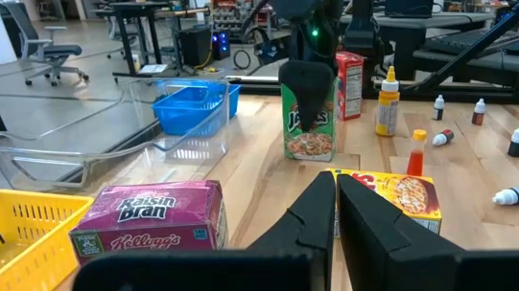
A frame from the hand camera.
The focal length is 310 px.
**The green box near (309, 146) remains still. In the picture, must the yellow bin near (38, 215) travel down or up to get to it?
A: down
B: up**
B

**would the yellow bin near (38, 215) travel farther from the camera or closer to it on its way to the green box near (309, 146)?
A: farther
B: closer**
A

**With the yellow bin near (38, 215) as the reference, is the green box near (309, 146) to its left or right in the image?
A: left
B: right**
B

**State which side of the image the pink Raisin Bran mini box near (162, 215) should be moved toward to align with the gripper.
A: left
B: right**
B

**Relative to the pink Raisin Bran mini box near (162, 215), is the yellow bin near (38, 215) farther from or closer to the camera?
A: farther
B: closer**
A

